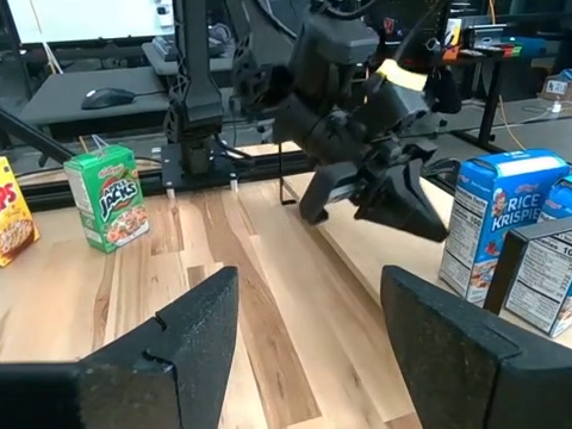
Q: how far forward must the claw go to be level with the blue cereal box near (507, 180)
A: 188 millimeters along the approach axis.
Q: In a straight line, how far is the green cereal box near (101, 172) from the fingertips?
A: 414 millimeters from the fingertips.
Q: In the photo, does the blue cereal box near (507, 180) appear to the left of the hand?
A: No
